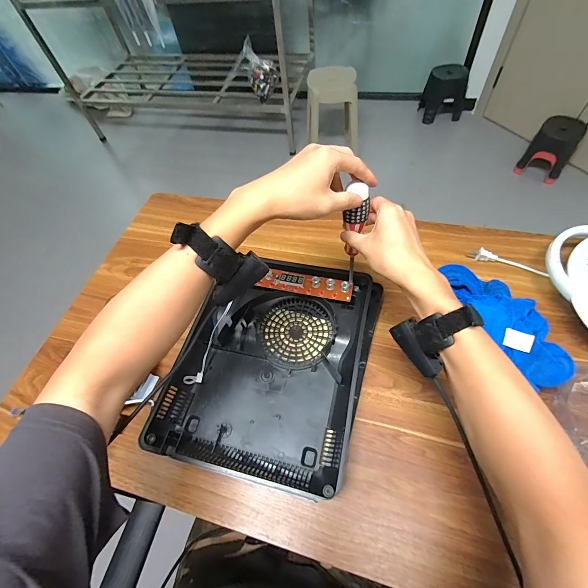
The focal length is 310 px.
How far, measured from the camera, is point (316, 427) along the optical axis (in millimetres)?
446

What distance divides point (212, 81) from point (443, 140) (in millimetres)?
1695

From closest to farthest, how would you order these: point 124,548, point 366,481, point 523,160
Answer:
point 366,481
point 124,548
point 523,160

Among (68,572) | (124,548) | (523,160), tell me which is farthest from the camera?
(523,160)

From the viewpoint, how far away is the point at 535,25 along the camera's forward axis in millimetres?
1739

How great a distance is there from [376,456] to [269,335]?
24.1 cm

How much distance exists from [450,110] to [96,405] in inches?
102.09

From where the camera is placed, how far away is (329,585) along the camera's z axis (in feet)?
1.498

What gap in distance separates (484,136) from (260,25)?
157.0cm

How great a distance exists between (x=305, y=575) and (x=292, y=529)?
12.7 centimetres

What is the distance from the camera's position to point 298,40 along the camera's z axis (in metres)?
2.063

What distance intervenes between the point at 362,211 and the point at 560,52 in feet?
7.356

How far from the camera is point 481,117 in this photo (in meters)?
2.153

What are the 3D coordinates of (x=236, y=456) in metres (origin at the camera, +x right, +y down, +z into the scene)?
(-0.081, 0.228, 0.437)

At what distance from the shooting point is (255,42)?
6.395 feet

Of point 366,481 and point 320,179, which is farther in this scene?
point 366,481

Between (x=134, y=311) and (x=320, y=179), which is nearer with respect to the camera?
(x=134, y=311)

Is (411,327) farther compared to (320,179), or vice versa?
(411,327)

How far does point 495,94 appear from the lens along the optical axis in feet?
6.702

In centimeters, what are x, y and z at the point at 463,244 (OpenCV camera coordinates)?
(33.9, -9.9, 62.5)

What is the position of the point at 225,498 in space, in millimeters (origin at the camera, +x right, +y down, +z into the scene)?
(-95, 283, 429)

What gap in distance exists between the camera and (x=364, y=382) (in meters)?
0.490

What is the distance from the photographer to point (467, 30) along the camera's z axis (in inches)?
82.00
